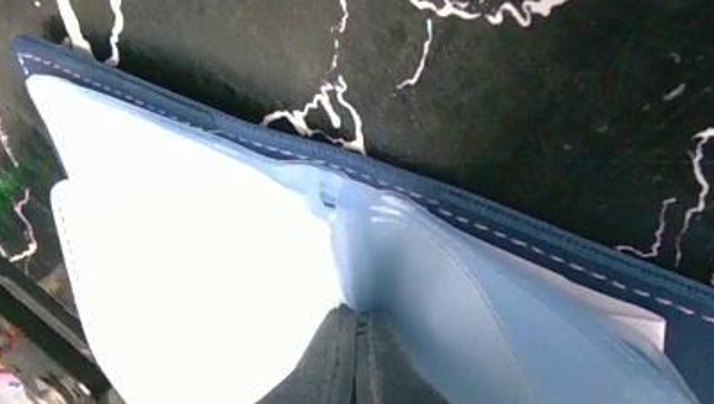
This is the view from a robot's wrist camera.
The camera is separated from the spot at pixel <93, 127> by 0.150 metres.
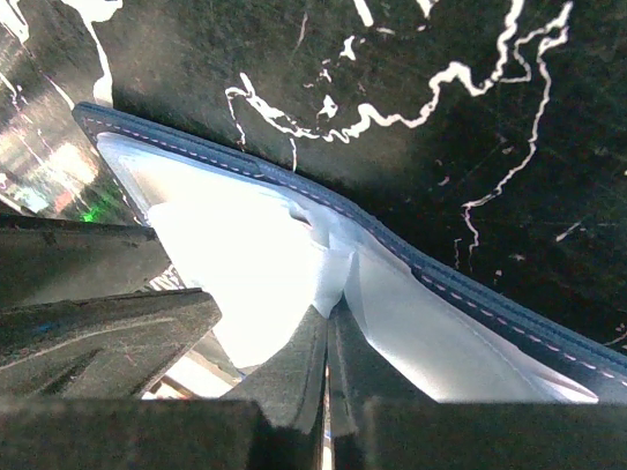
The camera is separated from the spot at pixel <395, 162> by 0.088 metres.
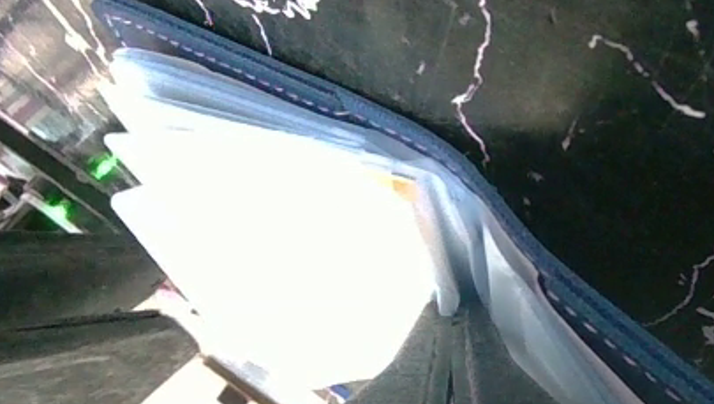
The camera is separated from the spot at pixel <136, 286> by 0.170 metres.
